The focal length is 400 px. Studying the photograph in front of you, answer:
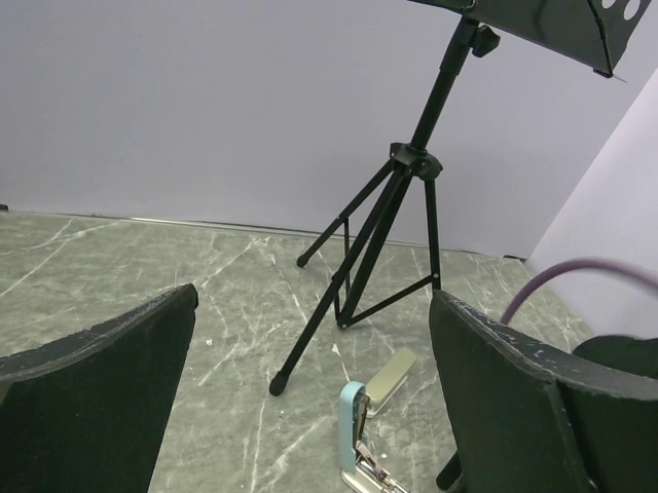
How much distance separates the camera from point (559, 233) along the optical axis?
971 millimetres

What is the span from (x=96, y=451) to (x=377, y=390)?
17.20 inches

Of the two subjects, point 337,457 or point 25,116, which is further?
point 25,116

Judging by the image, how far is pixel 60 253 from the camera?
23.00 inches

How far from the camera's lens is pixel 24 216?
0.628m

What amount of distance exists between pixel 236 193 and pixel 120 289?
27.3 centimetres

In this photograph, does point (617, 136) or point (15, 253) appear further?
point (617, 136)

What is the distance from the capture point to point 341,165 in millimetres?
764

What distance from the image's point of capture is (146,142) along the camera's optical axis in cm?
65.0

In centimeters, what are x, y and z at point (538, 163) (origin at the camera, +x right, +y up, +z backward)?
(46.4, 18.8, -88.0)

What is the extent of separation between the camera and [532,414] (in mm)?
73

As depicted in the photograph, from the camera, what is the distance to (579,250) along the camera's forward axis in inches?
36.33

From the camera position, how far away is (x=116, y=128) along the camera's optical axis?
62.6cm

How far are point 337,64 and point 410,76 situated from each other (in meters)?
0.134

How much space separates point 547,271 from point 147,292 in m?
0.892

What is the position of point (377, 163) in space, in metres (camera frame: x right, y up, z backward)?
(0.097, 0.165, -0.780)

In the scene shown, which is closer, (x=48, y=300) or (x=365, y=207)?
(x=48, y=300)

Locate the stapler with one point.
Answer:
[353, 411]
